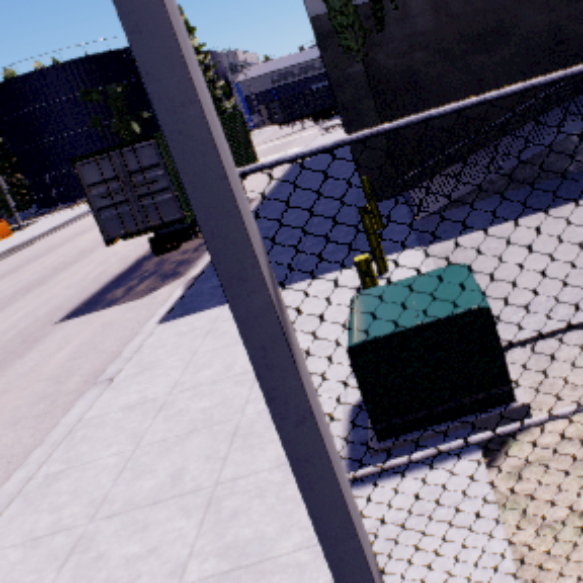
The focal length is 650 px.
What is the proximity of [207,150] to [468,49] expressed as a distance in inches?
595

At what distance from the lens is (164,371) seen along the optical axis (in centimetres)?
1018

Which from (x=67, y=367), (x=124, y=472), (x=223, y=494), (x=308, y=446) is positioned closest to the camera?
(x=308, y=446)

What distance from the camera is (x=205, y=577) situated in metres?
5.40

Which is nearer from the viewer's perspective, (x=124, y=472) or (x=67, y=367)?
(x=124, y=472)

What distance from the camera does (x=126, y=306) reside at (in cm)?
1632

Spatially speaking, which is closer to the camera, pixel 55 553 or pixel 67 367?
pixel 55 553

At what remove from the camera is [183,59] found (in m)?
2.44

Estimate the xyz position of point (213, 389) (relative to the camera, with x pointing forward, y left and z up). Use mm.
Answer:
(8846, 921, -1196)

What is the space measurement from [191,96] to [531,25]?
15.6 meters

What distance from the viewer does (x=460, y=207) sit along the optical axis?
1353cm

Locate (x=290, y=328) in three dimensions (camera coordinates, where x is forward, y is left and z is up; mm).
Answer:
(2868, -15, -144)

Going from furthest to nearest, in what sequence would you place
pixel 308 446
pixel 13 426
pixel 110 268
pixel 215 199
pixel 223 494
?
pixel 110 268, pixel 13 426, pixel 223 494, pixel 308 446, pixel 215 199

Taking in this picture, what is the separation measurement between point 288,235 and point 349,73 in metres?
4.35

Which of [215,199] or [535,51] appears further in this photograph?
[535,51]

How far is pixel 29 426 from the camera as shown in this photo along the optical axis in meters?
10.9

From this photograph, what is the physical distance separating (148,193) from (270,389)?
15310mm

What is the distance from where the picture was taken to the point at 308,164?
30.8 m

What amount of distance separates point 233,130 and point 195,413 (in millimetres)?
18463

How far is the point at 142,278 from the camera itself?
1898cm

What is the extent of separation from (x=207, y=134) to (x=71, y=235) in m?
35.6

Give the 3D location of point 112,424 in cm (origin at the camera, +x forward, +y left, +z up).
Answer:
(900, 216, -160)

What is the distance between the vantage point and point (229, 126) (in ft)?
81.2
